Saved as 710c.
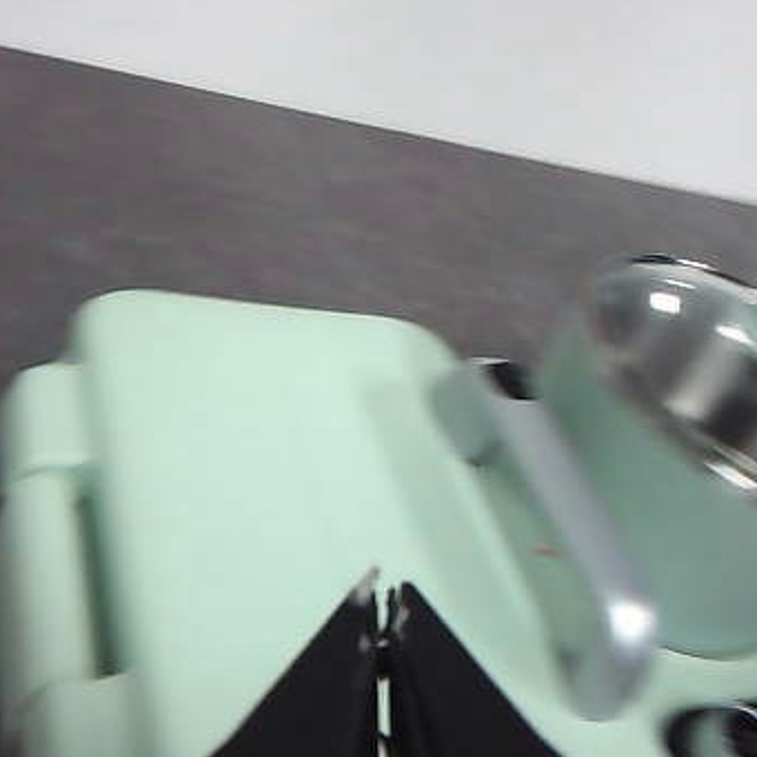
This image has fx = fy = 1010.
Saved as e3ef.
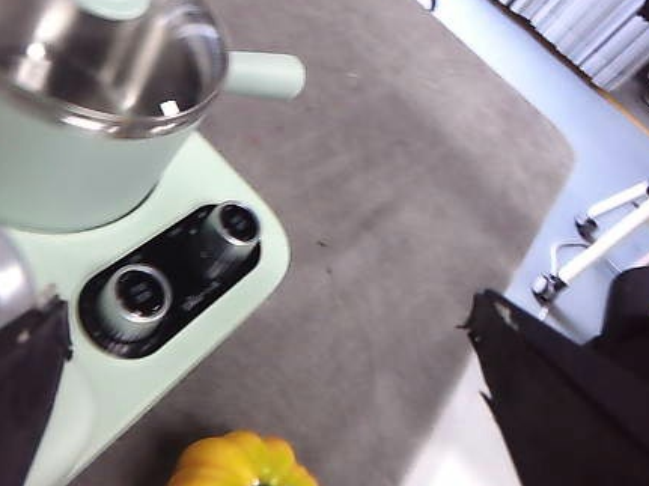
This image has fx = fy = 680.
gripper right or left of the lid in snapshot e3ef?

right

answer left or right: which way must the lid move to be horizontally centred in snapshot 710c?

left

